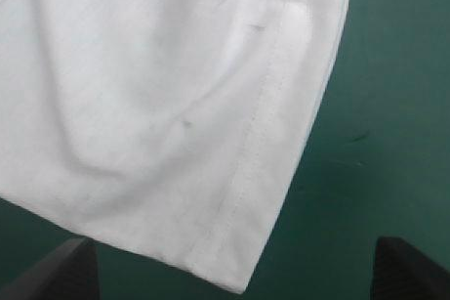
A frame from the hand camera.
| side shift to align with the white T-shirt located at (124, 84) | 0.04 m left |
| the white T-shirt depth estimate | 0.20 m |
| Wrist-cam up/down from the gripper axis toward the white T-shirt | up |
